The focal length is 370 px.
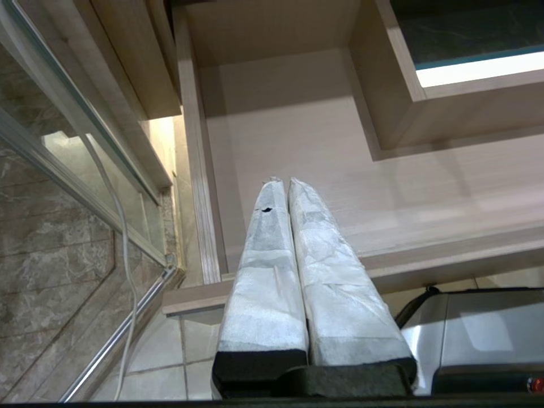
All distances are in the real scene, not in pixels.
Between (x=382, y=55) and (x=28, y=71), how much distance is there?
1.365ft

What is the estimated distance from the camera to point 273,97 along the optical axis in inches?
22.96

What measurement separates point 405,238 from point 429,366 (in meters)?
0.164

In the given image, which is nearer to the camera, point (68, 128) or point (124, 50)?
point (68, 128)

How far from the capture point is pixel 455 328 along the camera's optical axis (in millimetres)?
464

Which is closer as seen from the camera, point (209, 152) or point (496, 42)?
point (209, 152)

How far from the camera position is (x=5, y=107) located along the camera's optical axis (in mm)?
253

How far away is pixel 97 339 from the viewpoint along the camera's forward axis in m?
0.649

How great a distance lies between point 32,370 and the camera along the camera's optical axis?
625 millimetres

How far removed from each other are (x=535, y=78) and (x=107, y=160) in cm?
56.9

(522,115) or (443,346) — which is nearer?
(443,346)

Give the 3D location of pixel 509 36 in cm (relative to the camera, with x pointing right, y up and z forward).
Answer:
(41.4, 29.3, 65.3)

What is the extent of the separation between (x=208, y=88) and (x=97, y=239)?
1.300 ft

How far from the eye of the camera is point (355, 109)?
1.896 ft

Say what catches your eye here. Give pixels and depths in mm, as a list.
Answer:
- drawer (321, 164): 546 mm

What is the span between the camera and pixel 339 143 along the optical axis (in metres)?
0.559

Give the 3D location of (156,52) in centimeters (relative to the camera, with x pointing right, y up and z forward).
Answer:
(-16.2, 21.0, 49.6)

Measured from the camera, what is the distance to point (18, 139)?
0.267 metres
